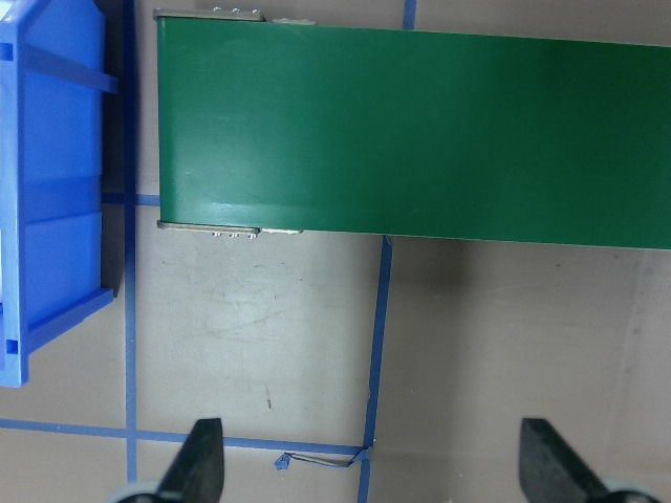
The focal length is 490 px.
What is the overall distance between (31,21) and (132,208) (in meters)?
0.180

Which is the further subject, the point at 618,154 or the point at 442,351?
the point at 442,351

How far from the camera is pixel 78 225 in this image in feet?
1.323

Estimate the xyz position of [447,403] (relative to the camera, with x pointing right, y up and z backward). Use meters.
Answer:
(0.108, -0.149, -0.482)

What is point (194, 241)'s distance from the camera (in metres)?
0.454

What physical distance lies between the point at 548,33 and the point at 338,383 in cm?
37.0

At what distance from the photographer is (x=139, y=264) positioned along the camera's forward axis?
18.05 inches

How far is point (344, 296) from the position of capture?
1.517ft

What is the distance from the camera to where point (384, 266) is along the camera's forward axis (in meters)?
0.457

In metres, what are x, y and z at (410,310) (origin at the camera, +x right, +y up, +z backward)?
(0.069, -0.055, -0.464)

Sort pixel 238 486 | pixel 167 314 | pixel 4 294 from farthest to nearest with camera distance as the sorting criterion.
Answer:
pixel 238 486 > pixel 167 314 > pixel 4 294

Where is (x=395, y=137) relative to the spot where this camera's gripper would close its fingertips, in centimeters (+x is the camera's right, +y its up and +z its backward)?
(3.1, 14.5, -20.7)

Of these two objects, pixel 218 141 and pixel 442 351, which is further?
pixel 442 351

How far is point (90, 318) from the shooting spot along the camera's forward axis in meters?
0.469

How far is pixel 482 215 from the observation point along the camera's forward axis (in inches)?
14.83

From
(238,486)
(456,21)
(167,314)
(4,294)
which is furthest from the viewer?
(238,486)

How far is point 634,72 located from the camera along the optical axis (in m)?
0.357

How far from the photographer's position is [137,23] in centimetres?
41.7

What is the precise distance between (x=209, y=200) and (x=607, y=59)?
12.43 inches

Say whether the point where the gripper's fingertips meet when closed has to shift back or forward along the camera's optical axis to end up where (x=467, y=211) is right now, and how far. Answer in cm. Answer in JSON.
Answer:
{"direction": "forward", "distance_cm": 21.6}

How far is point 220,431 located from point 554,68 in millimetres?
346

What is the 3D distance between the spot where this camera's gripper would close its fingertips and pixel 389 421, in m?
0.347

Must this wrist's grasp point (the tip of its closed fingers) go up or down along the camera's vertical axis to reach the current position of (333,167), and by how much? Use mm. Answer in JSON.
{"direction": "up", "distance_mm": 124}

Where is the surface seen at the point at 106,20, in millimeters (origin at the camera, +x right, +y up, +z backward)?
(-199, 201, -417)

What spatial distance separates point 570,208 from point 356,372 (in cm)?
24.4

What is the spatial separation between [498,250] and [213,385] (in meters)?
0.304
